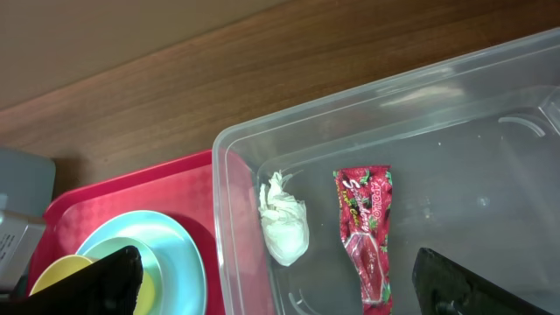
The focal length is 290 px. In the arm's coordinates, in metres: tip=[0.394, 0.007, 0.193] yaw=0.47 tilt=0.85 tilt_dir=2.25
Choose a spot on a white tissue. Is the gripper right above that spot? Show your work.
White tissue: at (281, 209)
Spot straight below the gripper: (324, 270)
Offset right in the image ≈ -0.036 m
Offset up in the image ≈ 0.054 m
Image right, in the arm's axes = (cos(yaw), sin(yaw)) = (cos(0.47), sin(0.47)) = (0.892, 0.453)
Image up, in the arm's axes = (-sin(yaw), cos(yaw)) = (-0.453, 0.892)
Move = offset right · image right + offset up · image up = -0.036 · (0.892, 0.453) + 0.054 · (-0.453, 0.892) = (-0.057, 0.032) m
Goal = tip + move = (0.394, 0.007) + (-0.057, 0.032) = (0.337, 0.039) m
Distance to move = √((-0.057)² + 0.032²) = 0.065 m
Lined up (within 0.02 m)? 0.065 ≥ 0.02, so no
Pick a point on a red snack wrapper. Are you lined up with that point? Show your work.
Red snack wrapper: at (364, 183)
Spot straight below the gripper: (324, 270)
Offset right in the image ≈ 0.045 m
Offset up in the image ≈ 0.080 m
Image right, in the arm's axes = (cos(yaw), sin(yaw)) = (cos(0.47), sin(0.47)) = (0.892, 0.453)
Image up, in the arm's axes = (-sin(yaw), cos(yaw)) = (-0.453, 0.892)
Move = offset right · image right + offset up · image up = 0.045 · (0.892, 0.453) + 0.080 · (-0.453, 0.892) = (0.004, 0.092) m
Goal = tip + move = (0.394, 0.007) + (0.004, 0.092) = (0.398, 0.099) m
Distance to move = √(0.004² + 0.092²) = 0.092 m
Lined up (within 0.02 m)? 0.092 ≥ 0.02, so no
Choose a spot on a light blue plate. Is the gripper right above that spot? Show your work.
Light blue plate: at (146, 226)
Spot straight below the gripper: (324, 270)
Offset right in the image ≈ -0.206 m
Offset up in the image ≈ 0.047 m
Image right, in the arm's axes = (cos(yaw), sin(yaw)) = (cos(0.47), sin(0.47)) = (0.892, 0.453)
Image up, in the arm's axes = (-sin(yaw), cos(yaw)) = (-0.453, 0.892)
Move = offset right · image right + offset up · image up = -0.206 · (0.892, 0.453) + 0.047 · (-0.453, 0.892) = (-0.205, -0.051) m
Goal = tip + move = (0.394, 0.007) + (-0.205, -0.051) = (0.189, -0.044) m
Distance to move = √((-0.205)² + (-0.051)²) = 0.211 m
Lined up (within 0.02 m)? 0.211 ≥ 0.02, so no
